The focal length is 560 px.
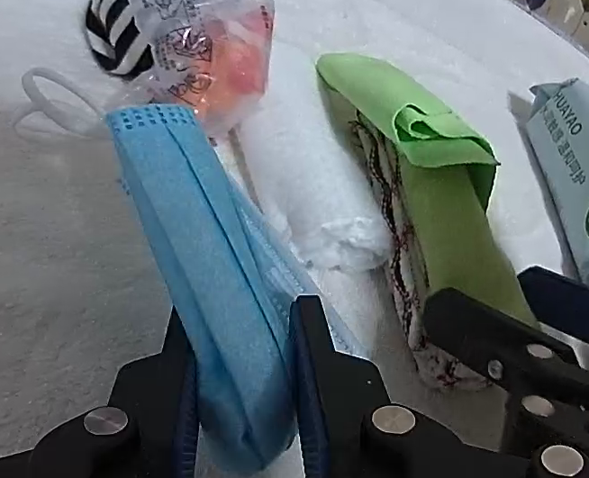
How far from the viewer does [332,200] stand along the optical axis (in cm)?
17.7

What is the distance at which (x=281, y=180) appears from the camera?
182mm

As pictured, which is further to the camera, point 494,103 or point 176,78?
point 494,103

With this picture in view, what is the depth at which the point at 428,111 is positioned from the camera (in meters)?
0.17

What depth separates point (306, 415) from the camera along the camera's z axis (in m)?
0.09

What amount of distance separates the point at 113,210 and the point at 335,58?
0.11 metres

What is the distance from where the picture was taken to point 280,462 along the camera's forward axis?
0.14 metres

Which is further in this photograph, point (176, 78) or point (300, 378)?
point (176, 78)

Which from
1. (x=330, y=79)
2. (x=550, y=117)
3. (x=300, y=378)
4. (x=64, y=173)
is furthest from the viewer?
(x=550, y=117)

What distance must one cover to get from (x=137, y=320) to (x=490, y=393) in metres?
0.13

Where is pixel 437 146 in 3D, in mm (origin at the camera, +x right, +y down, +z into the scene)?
(45, -28, 170)

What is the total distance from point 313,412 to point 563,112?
289 millimetres

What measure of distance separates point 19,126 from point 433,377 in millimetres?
158

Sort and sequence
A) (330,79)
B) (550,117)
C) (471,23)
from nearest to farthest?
(330,79) → (550,117) → (471,23)

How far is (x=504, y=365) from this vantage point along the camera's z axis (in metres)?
0.14

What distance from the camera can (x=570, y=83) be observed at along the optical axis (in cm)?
30.7

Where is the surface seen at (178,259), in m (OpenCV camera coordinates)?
(-0.022, 0.004, 0.105)

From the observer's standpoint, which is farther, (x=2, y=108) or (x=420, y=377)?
(x=420, y=377)

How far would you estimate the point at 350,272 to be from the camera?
19.3cm

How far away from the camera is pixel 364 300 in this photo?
0.19m

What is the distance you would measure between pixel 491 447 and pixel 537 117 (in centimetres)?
22.5

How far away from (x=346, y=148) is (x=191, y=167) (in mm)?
89

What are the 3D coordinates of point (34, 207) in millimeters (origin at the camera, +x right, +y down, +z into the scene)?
(-74, -8, 147)
